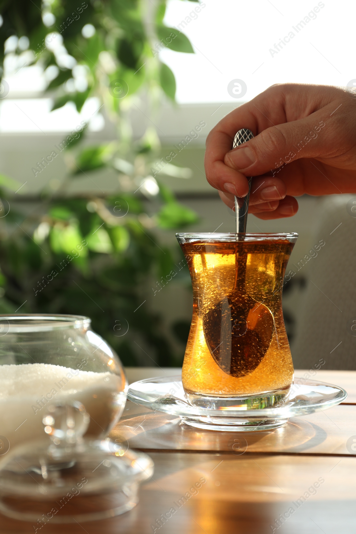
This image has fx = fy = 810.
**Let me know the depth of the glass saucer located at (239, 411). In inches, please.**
Roughly 15.1 inches

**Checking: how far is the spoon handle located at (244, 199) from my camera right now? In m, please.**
Roughly 0.452 meters

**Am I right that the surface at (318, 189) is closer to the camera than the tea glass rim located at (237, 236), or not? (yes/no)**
No

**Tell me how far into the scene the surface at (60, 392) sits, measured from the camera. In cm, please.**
Roughly 33.5 centimeters

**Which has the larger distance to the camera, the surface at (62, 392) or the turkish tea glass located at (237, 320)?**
The turkish tea glass located at (237, 320)

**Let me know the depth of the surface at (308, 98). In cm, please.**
Roughly 51.0 centimeters

